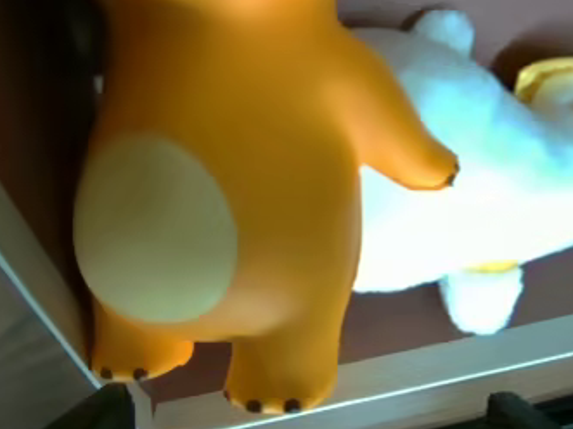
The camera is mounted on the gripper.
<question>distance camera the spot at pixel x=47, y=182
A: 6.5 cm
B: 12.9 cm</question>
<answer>B: 12.9 cm</answer>
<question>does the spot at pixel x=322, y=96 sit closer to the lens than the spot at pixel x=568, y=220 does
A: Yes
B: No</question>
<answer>A: Yes</answer>
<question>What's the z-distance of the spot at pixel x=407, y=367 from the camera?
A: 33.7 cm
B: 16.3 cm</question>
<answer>B: 16.3 cm</answer>
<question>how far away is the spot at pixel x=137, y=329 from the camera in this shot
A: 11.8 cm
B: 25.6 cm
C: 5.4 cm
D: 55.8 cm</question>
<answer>A: 11.8 cm</answer>
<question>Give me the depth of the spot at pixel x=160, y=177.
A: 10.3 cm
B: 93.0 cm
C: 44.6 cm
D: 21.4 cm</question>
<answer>A: 10.3 cm</answer>
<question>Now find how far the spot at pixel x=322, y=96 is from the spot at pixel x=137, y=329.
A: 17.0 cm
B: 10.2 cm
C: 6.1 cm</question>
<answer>C: 6.1 cm</answer>
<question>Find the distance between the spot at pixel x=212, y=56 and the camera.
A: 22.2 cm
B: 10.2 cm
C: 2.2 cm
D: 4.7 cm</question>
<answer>B: 10.2 cm</answer>
